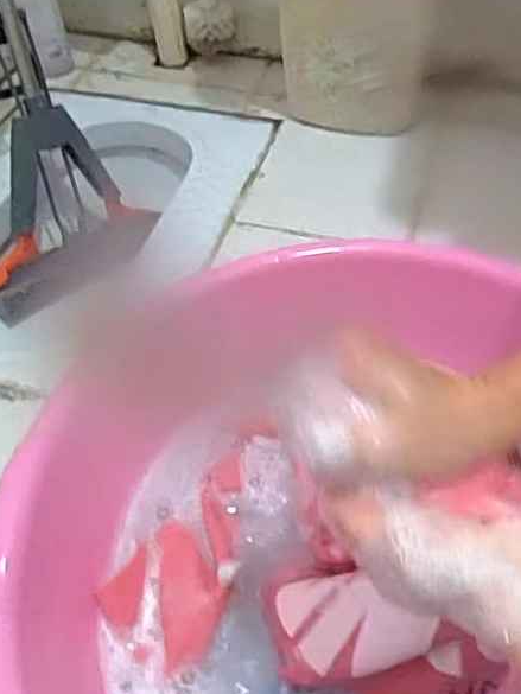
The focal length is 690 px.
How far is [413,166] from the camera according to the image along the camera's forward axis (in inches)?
41.24

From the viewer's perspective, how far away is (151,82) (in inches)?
43.55

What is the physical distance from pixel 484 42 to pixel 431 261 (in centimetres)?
51.2

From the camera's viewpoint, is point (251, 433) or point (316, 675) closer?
point (316, 675)

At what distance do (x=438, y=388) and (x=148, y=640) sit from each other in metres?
0.305

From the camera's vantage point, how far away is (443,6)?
0.857 meters

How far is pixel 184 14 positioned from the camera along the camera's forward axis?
1.057 m

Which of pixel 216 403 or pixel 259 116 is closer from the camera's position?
pixel 216 403

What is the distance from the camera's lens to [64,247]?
0.972 metres

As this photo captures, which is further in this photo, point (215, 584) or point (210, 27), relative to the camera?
point (210, 27)

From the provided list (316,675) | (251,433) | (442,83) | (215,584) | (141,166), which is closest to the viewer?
(316,675)

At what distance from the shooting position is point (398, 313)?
62.4 centimetres

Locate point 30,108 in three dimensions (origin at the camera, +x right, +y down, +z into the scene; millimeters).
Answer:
(-295, -307, 882)

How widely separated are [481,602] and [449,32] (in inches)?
33.09

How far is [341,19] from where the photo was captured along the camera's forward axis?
2.810 feet

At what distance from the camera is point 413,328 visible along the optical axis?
2.067 feet

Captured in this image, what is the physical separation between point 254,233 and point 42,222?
11.69 inches

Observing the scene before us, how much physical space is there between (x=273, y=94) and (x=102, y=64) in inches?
12.29

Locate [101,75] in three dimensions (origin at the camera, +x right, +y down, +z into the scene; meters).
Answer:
(-0.262, -0.448, 1.117)

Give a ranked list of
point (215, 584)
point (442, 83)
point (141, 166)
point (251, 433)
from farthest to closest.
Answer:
point (141, 166) > point (442, 83) > point (251, 433) > point (215, 584)

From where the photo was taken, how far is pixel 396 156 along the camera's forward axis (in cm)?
104.7

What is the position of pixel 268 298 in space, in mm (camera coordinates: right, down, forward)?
(8, -44, 612)

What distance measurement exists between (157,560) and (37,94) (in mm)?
642
